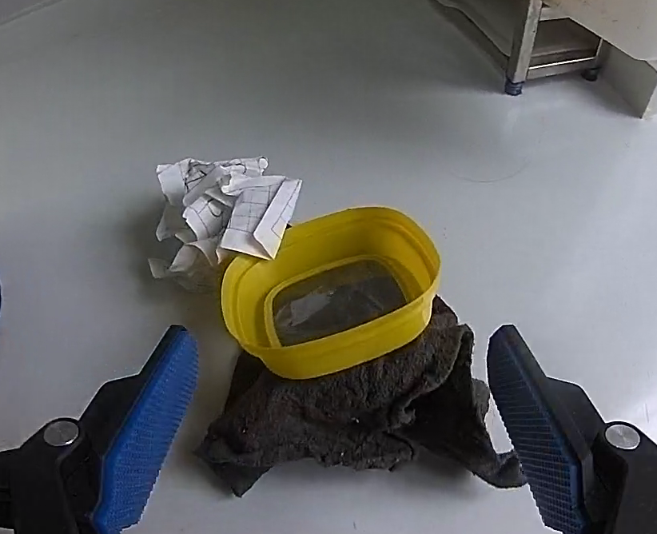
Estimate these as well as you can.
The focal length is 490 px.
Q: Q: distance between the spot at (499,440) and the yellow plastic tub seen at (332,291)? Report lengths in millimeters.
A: 90 millimetres
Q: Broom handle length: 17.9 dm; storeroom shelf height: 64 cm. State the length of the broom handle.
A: 17.9 dm
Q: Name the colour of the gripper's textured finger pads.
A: The finger pads are blue.
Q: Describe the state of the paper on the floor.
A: The paper is crumpled.
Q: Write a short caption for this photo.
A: A gripper reaches towards a yellow tub resting on a dark cloth beside some scrunched-up paper.
